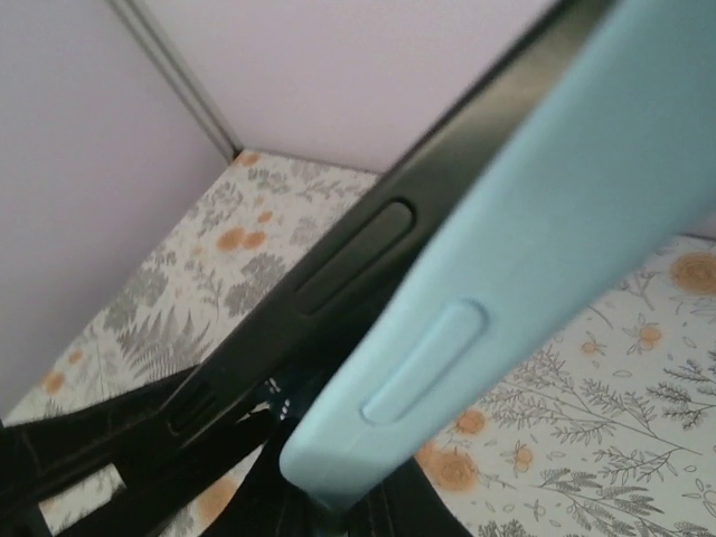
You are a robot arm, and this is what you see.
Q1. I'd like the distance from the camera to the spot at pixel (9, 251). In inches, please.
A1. 22.9 inches

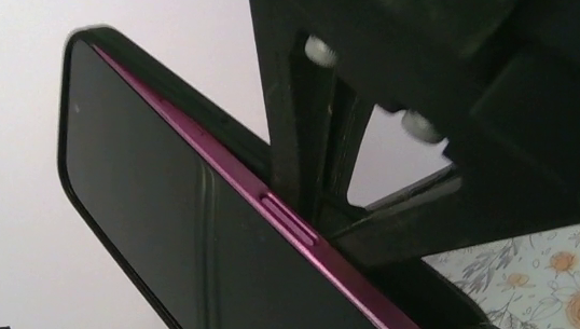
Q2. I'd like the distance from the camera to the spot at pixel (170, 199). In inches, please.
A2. 5.2 inches

